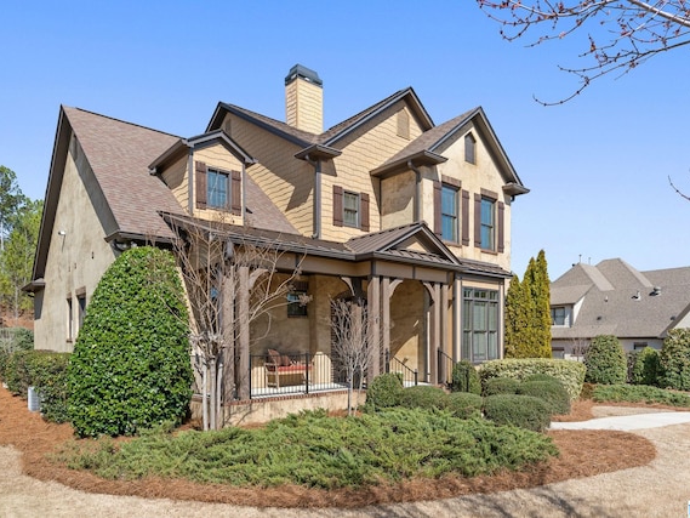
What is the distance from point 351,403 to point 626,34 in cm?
1038

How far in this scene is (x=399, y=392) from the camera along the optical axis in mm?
11687

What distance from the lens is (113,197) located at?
13062mm

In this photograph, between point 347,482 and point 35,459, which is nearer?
point 347,482

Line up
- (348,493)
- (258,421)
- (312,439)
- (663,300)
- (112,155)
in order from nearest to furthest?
(348,493)
(312,439)
(258,421)
(112,155)
(663,300)

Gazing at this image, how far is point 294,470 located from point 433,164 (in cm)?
1182

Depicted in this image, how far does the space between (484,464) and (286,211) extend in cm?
1107

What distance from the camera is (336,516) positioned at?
5798mm

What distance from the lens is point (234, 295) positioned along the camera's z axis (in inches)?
410

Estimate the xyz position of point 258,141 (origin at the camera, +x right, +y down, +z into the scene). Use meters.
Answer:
(-3.02, -4.13, 17.89)

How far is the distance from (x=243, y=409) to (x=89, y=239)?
24.1 feet

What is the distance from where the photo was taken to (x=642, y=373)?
22797mm

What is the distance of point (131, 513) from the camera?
5.88 meters

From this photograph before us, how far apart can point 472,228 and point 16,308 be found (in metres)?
32.6

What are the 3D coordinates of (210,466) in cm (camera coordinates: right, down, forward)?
(-193, 297, 731)

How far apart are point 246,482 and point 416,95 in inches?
590

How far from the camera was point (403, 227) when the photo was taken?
1499cm

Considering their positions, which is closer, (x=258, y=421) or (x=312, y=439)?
(x=312, y=439)

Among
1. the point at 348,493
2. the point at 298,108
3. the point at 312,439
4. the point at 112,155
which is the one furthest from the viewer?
the point at 298,108

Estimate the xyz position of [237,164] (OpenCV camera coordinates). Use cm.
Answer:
(-313, -275, 1481)

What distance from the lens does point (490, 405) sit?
34.6ft

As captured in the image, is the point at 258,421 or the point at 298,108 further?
the point at 298,108

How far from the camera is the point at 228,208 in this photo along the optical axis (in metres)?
14.3
